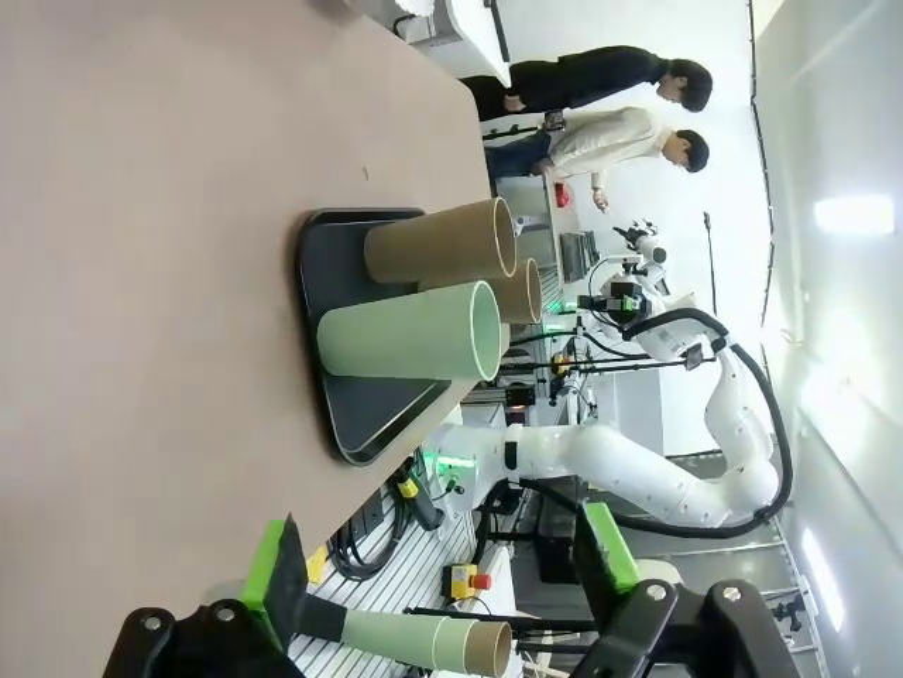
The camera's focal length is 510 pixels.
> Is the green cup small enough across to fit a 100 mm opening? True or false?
True
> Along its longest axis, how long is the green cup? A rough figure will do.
172 mm
